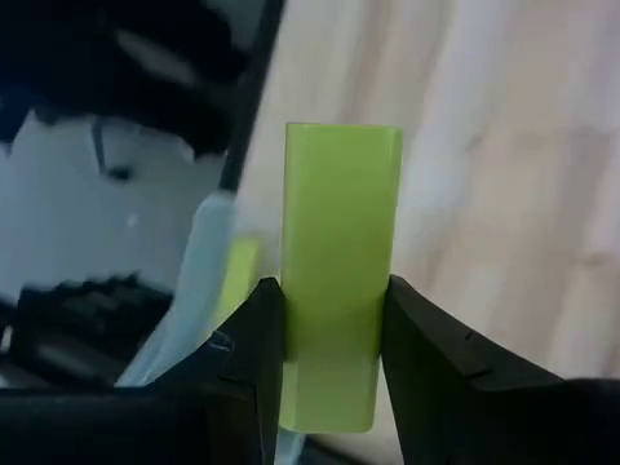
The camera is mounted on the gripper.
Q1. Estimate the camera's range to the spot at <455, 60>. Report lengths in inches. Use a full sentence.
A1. The camera sees the spot at <455, 60> at a depth of 13.2 inches.

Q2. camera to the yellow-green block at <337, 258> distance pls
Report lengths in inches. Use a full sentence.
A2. Along the camera's viewing axis, the yellow-green block at <337, 258> is 3.4 inches out.

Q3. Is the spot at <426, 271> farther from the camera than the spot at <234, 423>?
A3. yes

